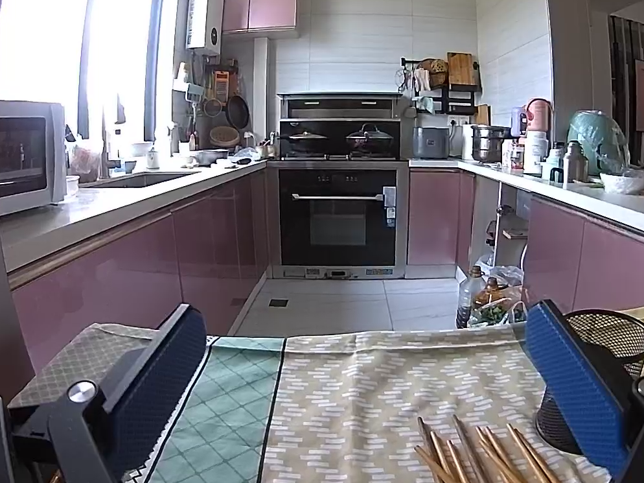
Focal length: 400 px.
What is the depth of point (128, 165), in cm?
166.7
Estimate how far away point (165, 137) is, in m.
2.278
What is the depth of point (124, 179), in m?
1.510
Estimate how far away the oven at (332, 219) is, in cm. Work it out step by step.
Actual size ≈ 84.1 cm
Edges: (278, 219), (405, 219)
Size in the image = 405 - 278 = 127 px
Distance = focal length · actual size / size in the image = 400 · 84.1 / 127 = 264.9 cm
